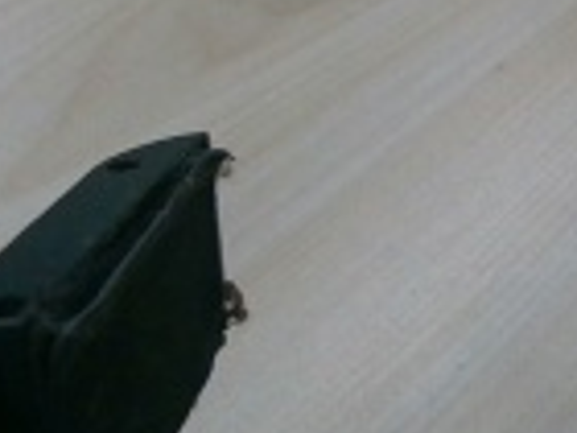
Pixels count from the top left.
How far does the camera sit from point (274, 282)? Use inches. Round it. -> 8 in
When you look at this photo, can you tell me which of the two, point (133, 237) or point (302, 265), is positioned farther away from the camera that took it? -> point (302, 265)
camera to point (438, 356) distance pls
Use inches. Round it. -> 7 in
How much more distant than point (117, 191) is point (455, 121)? Use inches. Round it. -> 5 in
